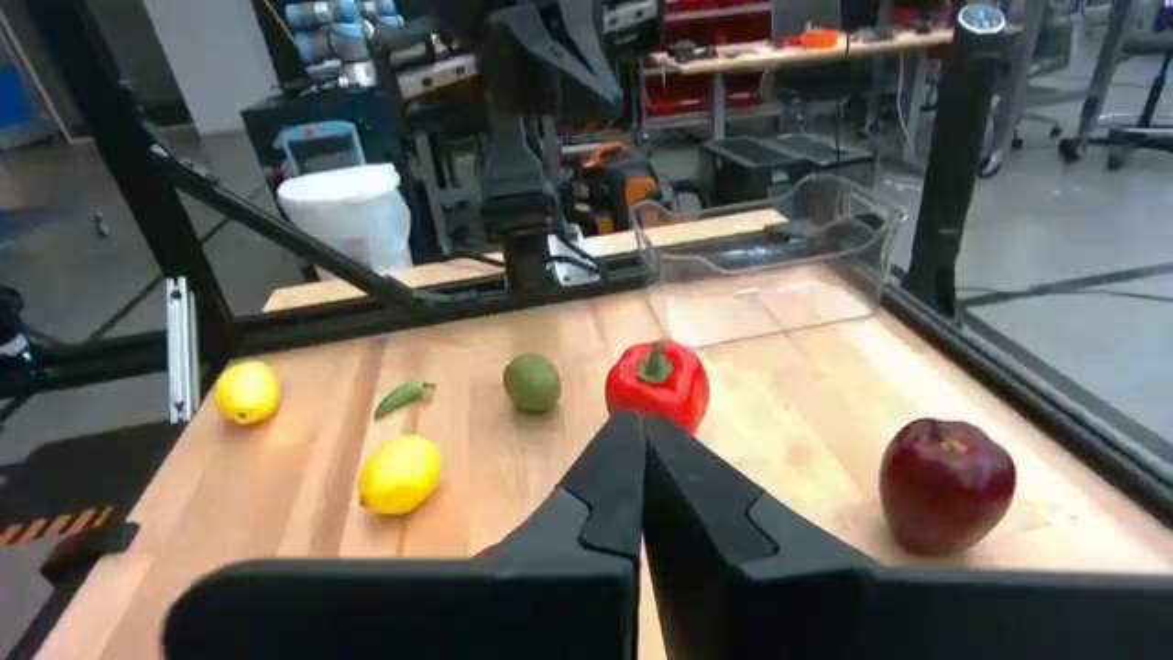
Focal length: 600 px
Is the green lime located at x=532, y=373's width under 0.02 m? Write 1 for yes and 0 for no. 0
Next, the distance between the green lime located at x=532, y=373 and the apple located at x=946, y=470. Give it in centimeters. Around 31.9 cm
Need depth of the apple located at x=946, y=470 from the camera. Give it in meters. Around 0.337 m
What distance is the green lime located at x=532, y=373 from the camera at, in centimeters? Around 52.6 cm
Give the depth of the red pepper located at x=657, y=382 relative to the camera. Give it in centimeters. Around 44.7 cm
